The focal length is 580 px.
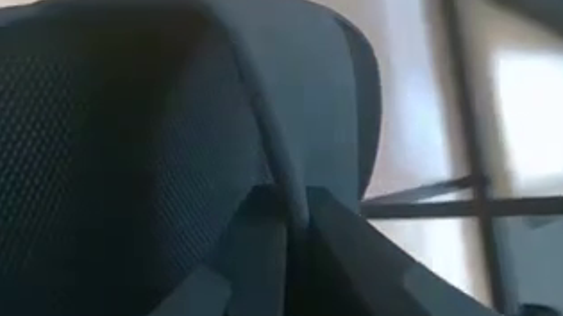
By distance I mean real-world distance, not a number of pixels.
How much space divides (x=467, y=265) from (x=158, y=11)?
493 mm

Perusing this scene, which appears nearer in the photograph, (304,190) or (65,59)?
(304,190)

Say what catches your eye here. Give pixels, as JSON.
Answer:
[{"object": "black slide", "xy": [256, 149]}]

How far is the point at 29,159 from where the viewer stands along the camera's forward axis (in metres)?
0.12

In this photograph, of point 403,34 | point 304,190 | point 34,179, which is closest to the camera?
point 304,190

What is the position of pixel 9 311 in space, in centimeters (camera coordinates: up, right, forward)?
(-3.2, -5.7, 12.0)

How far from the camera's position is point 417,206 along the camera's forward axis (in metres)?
0.52

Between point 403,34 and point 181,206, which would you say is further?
point 403,34

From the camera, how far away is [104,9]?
12.3 centimetres

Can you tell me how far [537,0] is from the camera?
374mm

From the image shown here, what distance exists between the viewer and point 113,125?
128mm

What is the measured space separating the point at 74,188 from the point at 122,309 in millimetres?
31

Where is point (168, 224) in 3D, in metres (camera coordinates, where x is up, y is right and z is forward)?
(-0.015, -0.027, 0.137)

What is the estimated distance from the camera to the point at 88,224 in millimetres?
127

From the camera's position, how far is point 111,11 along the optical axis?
12.4 cm

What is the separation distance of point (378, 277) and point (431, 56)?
1.674 ft

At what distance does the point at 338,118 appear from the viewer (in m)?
0.13
